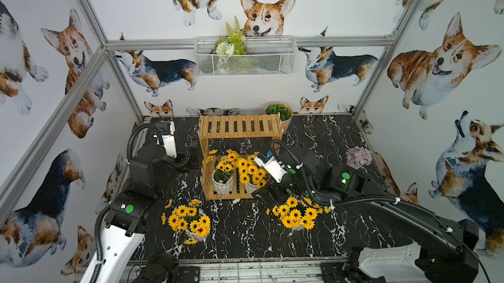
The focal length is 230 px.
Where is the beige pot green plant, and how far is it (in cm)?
(285, 111), 111.0 cm
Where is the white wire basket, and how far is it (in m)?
(277, 58), 0.870 m
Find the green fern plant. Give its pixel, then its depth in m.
(232, 44), 0.833 m
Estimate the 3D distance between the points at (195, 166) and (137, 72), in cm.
68.2
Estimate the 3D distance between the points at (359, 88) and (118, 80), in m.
1.170
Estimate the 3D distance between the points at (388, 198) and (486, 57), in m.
0.546
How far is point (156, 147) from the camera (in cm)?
48.6
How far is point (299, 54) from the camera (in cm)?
100.7
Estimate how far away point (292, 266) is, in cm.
78.9
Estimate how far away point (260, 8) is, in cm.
86.9
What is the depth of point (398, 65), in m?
0.964
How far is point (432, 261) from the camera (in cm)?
45.7
